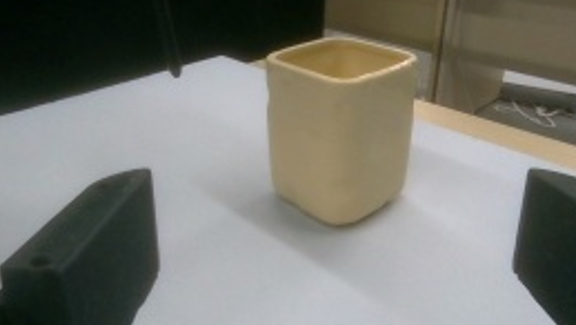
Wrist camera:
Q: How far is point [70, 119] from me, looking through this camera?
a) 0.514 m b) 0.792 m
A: a
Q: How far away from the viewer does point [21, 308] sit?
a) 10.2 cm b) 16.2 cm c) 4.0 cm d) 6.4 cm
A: d
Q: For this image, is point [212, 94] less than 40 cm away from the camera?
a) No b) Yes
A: a
